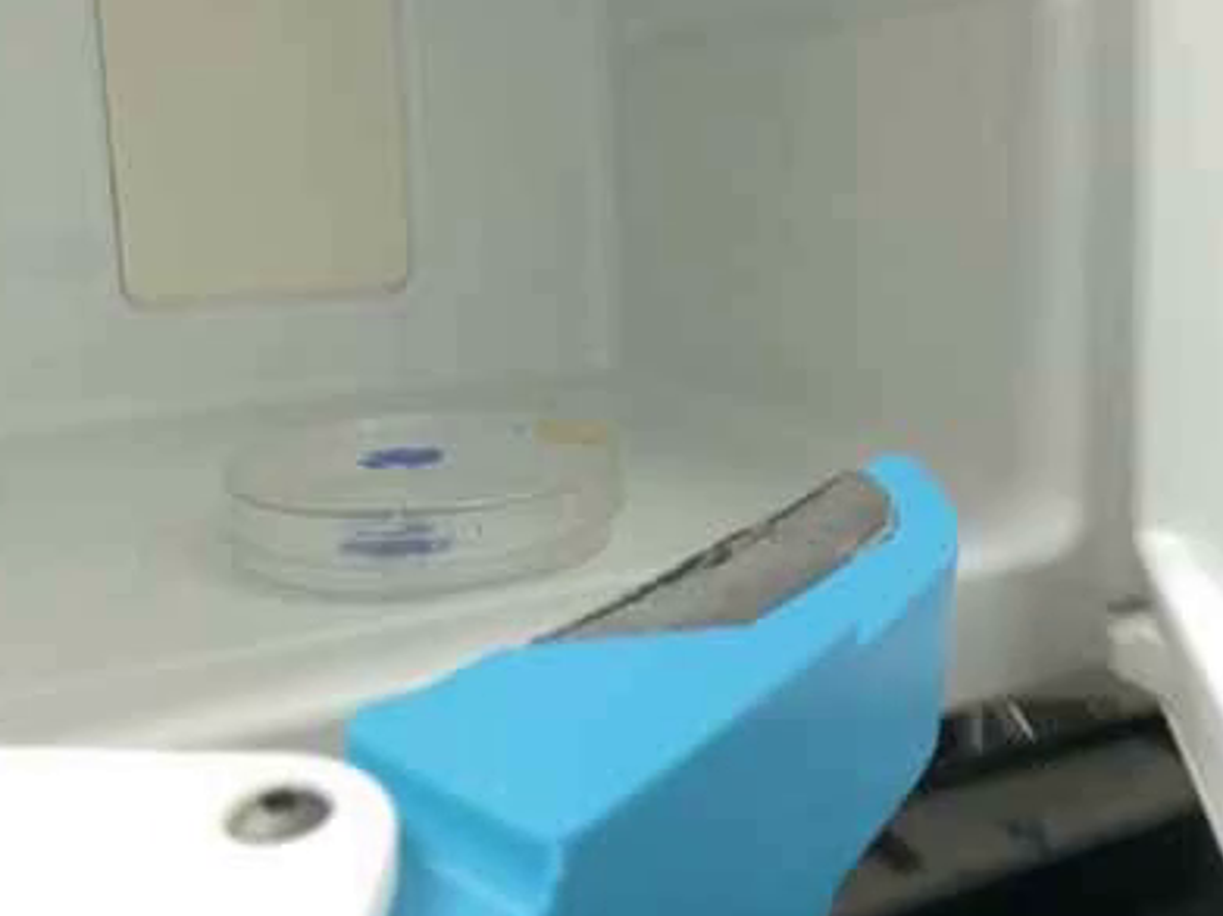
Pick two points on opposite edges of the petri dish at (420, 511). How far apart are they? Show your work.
Physical size ≈ 10.0 cm
Edges: (233, 503), (620, 503)
Size in pixels = 620 − 233 = 387 px
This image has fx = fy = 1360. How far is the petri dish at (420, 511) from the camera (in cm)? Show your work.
Depth = focal length × physical size / size in pixels = 1360 × 10.0 / 387 = 35.1 cm
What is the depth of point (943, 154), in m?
0.363
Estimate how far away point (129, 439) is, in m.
0.461
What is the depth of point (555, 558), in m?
0.326
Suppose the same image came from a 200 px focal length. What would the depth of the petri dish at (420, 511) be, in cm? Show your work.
Depth = focal length × physical size / size in pixels = 200 × 10.0 / 387 = 5.2 cm
